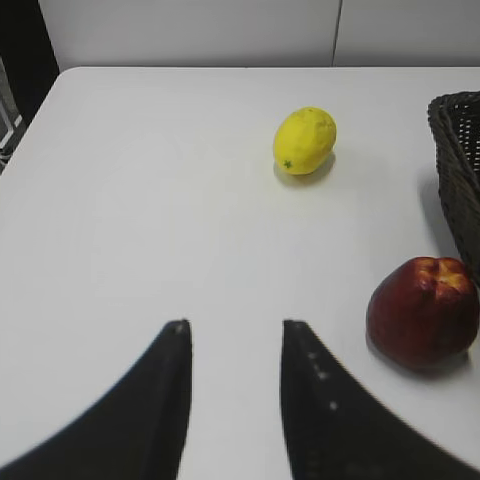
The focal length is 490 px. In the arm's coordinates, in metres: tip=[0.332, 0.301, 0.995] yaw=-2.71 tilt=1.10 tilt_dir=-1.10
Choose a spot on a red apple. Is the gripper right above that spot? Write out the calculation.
Red apple: at (424, 312)
Where the gripper would land: below the image
Gap right in the image ≈ 0.112 m
Gap up in the image ≈ 0.117 m
Image right, in the arm's axes = (cos(yaw), sin(yaw)) = (cos(-2.71), sin(-2.71)) = (-0.908, -0.418)
Image up, in the arm's axes = (-sin(yaw), cos(yaw)) = (0.418, -0.908)
Move = gap right × image right + gap up × image up = 0.112 × (-0.908, -0.418) + 0.117 × (0.418, -0.908) = (-0.053, -0.153) m
New position = tip + move = (0.332, 0.301) + (-0.053, -0.153) = (0.279, 0.148) m
Distance to move = √((-0.053)² + (-0.153)²) = 0.162 m
Lined up (within 0.02 m)? 0.162 ≥ 0.02, so no
